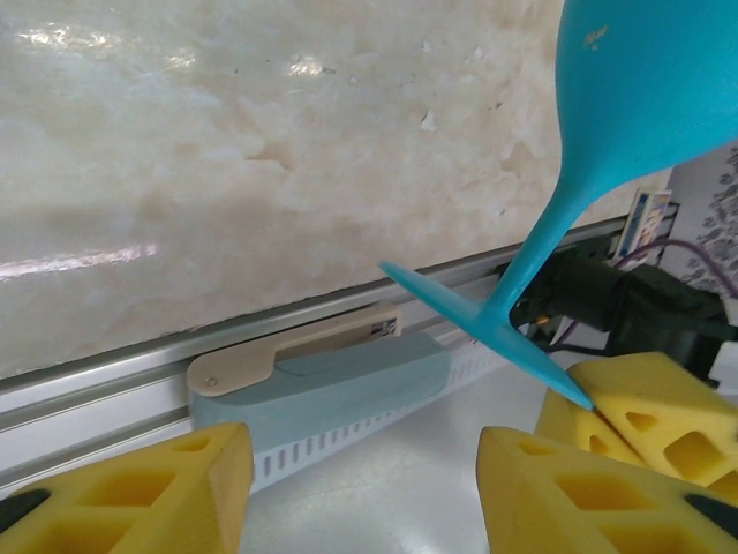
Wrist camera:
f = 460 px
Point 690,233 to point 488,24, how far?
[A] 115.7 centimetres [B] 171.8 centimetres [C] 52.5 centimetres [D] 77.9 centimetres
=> C
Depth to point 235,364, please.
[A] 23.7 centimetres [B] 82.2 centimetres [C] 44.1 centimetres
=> A
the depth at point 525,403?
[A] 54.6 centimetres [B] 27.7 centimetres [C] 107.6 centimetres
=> A
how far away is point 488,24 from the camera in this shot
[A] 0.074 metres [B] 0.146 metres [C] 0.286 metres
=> C
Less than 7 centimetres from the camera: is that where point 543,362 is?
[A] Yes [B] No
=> B
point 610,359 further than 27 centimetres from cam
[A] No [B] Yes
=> A
